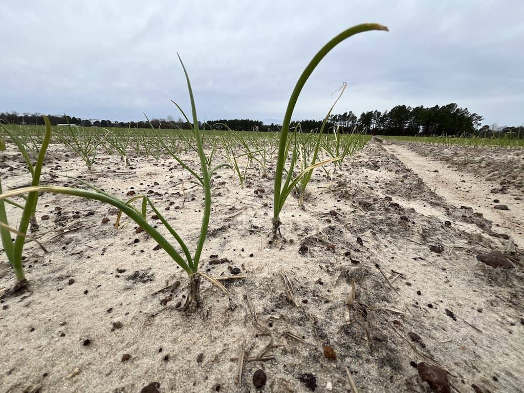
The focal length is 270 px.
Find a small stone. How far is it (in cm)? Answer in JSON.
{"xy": [496, 260], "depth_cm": 25.7}
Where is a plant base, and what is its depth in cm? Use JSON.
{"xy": [193, 293], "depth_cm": 18.7}
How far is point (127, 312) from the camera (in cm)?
18.9
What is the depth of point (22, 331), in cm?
17.4
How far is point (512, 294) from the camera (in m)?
0.23
